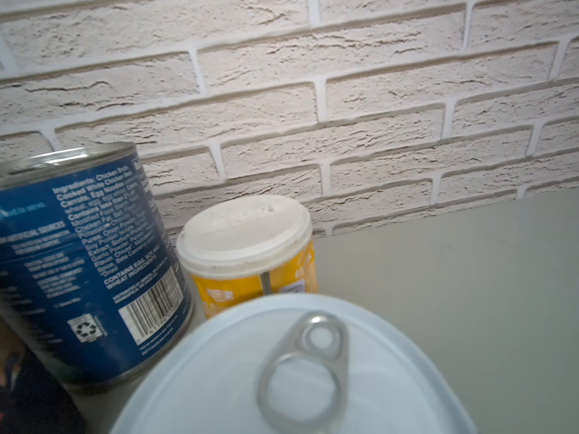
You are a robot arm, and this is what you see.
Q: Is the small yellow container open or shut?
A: It is shut, with a white lid on top.
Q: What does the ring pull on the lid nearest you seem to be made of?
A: Silvery metal
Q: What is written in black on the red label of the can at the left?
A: The label on the can at the left is blue, not red, and its writing is white.
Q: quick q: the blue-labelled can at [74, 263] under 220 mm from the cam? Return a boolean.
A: true
